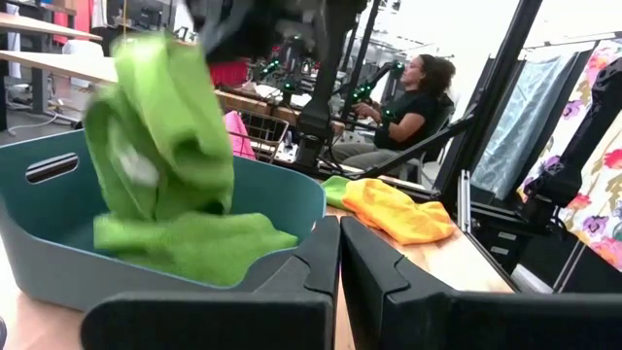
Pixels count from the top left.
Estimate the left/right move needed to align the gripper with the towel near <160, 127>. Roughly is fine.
Left by 12 cm.
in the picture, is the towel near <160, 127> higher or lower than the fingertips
Higher.
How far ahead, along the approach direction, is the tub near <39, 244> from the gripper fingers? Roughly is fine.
10 cm.
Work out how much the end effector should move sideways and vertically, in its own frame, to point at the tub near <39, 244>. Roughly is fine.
Left by 22 cm; down by 7 cm.
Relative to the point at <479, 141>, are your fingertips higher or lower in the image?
Lower.
